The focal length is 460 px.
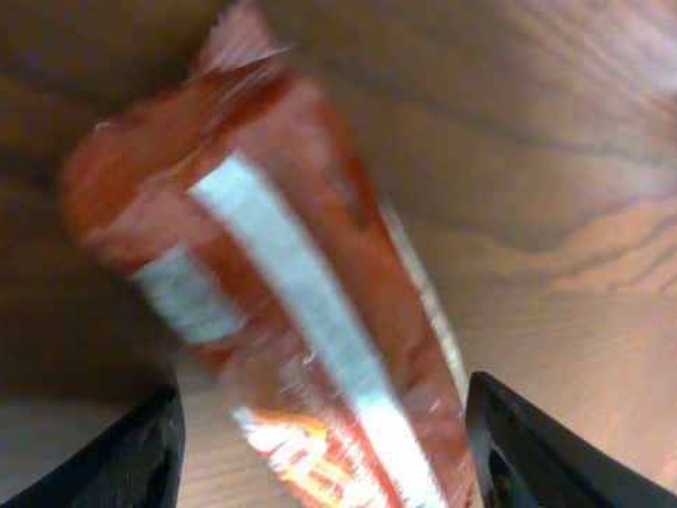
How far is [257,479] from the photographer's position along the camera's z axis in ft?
0.387

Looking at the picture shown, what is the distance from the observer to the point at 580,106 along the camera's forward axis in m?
0.174

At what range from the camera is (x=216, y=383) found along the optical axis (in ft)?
0.336

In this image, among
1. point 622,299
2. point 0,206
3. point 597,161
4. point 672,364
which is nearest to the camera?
point 0,206

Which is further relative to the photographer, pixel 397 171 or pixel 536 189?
pixel 536 189

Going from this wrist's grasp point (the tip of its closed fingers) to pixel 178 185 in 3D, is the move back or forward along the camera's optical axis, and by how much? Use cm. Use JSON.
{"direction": "back", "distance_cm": 2.3}

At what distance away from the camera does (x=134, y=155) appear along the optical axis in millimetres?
71

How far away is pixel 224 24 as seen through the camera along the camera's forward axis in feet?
0.271

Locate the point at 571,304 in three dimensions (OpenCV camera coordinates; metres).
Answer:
(0.105, 0.023, 0.213)

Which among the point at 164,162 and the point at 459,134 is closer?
the point at 164,162

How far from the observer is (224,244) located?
7.7 centimetres

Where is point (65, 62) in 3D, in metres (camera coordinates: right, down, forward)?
(-0.043, -0.030, 0.069)

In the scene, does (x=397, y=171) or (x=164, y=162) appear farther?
(x=397, y=171)

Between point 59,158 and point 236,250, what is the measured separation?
32mm

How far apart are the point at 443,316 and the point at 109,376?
10.3 centimetres

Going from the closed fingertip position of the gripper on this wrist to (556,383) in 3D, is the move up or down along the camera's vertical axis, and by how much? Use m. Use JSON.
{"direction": "down", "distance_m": 0.028}

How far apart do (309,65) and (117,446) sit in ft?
0.264

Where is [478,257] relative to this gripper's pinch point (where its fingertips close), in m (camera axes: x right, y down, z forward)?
(0.053, -0.033, 0.061)

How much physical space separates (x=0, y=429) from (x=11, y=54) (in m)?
0.062

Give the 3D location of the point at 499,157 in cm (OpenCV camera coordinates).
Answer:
(5.1, -3.1, 15.0)

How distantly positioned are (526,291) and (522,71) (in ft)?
0.271

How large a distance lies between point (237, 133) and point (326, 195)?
0.068ft

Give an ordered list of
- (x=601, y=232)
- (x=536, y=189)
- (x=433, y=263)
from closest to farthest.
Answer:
(x=433, y=263) < (x=536, y=189) < (x=601, y=232)

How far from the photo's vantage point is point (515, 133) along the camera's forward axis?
15.1 centimetres

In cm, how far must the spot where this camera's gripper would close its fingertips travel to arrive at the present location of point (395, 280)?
3.5

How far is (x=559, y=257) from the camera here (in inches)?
7.62

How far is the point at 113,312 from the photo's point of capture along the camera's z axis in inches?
3.29
